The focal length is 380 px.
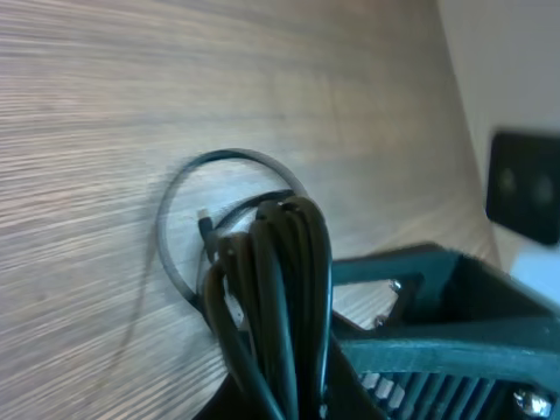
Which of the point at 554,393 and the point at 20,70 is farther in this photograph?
the point at 20,70

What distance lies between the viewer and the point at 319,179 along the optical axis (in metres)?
0.419

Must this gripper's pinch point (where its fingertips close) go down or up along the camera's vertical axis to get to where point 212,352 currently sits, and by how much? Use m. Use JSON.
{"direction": "down", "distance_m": 0.078}

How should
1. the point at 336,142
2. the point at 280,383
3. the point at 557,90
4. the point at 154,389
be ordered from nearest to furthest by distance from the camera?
the point at 280,383 → the point at 154,389 → the point at 336,142 → the point at 557,90

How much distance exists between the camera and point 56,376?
8.82 inches

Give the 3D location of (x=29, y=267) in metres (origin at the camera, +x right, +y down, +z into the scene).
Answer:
(-0.144, 0.033, 0.223)

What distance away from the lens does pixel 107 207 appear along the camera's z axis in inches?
10.17

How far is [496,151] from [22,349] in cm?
26.2

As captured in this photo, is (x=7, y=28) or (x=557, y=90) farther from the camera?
(x=557, y=90)

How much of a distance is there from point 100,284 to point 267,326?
0.207 m

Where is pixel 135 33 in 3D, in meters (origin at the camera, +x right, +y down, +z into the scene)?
(-0.109, -0.134, 0.291)

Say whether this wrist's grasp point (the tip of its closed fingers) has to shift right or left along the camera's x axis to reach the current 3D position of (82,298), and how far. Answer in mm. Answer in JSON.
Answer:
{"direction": "left", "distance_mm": 126}

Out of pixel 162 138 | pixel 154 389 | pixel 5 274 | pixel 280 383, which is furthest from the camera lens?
pixel 162 138

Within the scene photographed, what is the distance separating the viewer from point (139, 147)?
280 millimetres

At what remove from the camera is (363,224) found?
46.6 centimetres

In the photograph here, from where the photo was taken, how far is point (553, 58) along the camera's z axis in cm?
66.5

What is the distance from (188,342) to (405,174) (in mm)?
412

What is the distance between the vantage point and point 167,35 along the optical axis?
1.018 feet

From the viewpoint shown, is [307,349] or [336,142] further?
[336,142]

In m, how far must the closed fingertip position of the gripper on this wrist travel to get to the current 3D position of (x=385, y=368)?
0.030

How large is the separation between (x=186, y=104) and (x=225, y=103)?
0.138 ft

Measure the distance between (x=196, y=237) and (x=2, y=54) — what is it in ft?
0.548

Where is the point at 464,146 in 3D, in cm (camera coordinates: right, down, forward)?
(38.5, -13.2, 76.9)

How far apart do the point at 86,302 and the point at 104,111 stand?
129 millimetres

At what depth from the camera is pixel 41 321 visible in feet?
0.730

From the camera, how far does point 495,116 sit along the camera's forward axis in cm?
75.0

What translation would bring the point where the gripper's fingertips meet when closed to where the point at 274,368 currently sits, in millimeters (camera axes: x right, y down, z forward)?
(-4, -4, -22)
